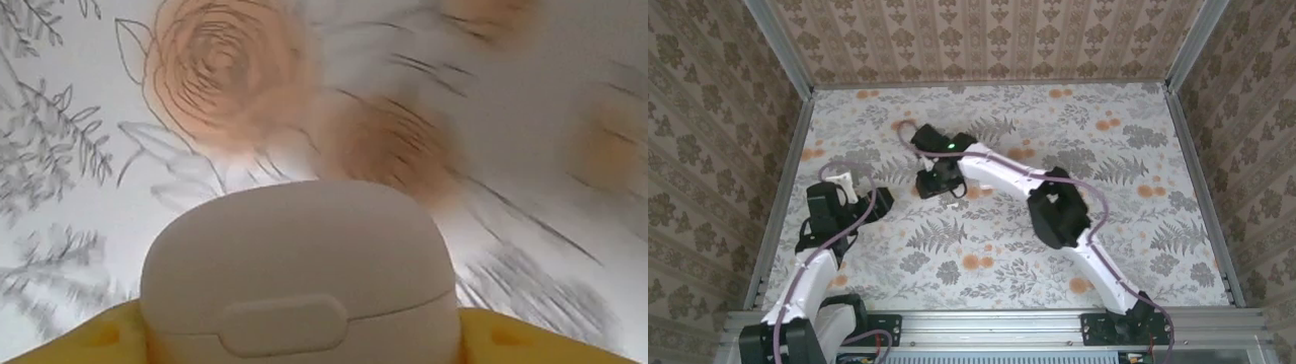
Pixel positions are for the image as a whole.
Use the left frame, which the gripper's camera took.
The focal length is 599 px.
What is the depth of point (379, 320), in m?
0.074
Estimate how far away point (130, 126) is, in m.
0.142
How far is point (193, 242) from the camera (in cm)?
7.9
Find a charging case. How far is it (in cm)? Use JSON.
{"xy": [297, 312], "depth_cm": 7.4}
